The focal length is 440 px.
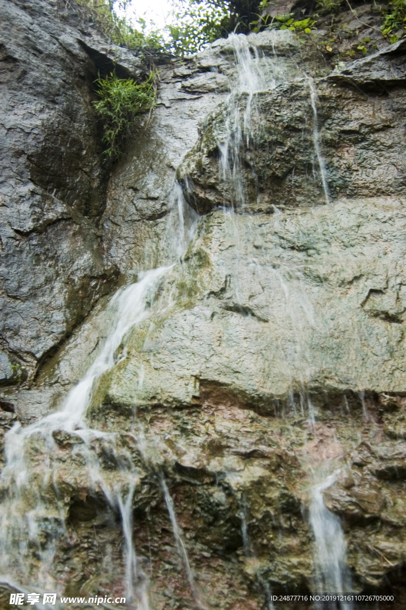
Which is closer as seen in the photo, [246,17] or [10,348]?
[10,348]

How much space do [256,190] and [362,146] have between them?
1.28m

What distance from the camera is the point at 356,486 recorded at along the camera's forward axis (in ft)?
9.34

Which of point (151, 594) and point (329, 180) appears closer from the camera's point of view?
point (151, 594)

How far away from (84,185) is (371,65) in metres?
3.76

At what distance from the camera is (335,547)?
105 inches

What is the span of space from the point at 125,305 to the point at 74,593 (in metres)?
2.59

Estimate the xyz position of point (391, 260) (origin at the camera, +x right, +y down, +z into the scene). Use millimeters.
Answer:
(1720, -406, 4027)

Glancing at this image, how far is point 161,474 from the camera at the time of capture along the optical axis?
299 centimetres

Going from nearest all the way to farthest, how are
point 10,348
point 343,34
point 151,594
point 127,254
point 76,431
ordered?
1. point 151,594
2. point 76,431
3. point 10,348
4. point 127,254
5. point 343,34

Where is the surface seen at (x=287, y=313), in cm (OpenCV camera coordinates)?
(73, 7, 378)

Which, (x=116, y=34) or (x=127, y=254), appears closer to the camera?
(x=127, y=254)

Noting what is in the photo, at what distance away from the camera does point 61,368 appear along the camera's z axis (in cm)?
426

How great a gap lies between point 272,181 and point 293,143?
51cm

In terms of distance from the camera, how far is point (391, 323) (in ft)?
12.0

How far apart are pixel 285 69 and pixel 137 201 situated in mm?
2956

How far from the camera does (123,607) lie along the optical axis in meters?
2.78

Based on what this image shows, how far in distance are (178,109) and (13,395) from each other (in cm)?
482

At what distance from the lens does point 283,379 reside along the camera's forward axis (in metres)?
3.38

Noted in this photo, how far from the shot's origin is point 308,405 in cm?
331

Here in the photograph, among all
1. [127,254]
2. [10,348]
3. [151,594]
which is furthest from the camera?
[127,254]

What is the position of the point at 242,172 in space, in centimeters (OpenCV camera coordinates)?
(43, -147, 487)

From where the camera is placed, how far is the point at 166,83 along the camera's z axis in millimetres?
7047
